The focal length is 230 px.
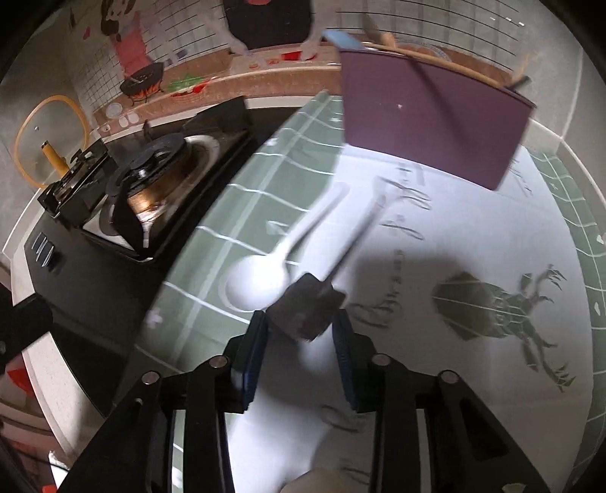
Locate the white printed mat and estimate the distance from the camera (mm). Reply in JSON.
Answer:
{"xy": [436, 303], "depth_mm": 125}

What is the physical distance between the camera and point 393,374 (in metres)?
0.069

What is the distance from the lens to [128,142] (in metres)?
0.382

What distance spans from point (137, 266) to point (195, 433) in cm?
16.7

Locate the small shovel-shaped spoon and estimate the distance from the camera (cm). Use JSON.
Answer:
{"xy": [309, 305], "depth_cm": 13.5}

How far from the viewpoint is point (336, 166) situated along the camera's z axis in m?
0.203

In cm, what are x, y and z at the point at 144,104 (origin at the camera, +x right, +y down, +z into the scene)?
(-42.4, -41.1, 41.6)

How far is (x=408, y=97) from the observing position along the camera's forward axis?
0.148m

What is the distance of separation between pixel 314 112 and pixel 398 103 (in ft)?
0.428

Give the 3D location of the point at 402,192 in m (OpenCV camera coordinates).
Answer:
(0.084, -0.055, 0.179)

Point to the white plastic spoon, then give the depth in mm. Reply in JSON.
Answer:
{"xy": [261, 283], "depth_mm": 146}

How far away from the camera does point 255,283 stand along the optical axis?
0.145 metres

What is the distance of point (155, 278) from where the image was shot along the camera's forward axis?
0.502 feet

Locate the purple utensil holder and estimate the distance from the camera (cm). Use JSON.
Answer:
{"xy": [428, 121], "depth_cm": 15.7}

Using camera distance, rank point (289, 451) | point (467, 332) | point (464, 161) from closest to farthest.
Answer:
point (289, 451) < point (467, 332) < point (464, 161)

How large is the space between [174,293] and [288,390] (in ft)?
0.301

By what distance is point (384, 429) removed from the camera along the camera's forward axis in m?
0.047

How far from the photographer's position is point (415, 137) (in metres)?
0.177

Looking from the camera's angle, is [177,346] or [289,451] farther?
[177,346]

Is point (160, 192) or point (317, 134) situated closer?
point (160, 192)

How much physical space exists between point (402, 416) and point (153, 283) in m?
0.174
